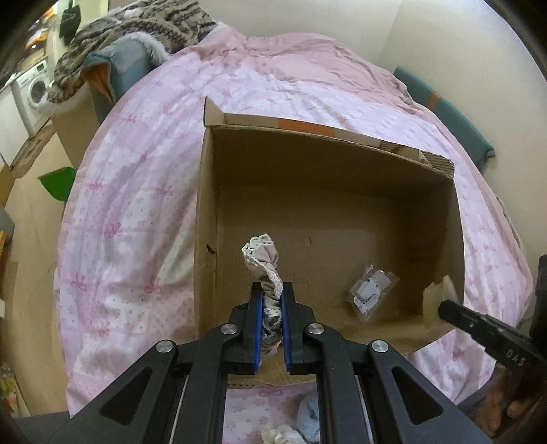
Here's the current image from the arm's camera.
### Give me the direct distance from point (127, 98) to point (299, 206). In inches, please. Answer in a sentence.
A straight line from point (127, 98) to point (299, 206) would be 14.7 in long.

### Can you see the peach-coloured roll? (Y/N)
N.

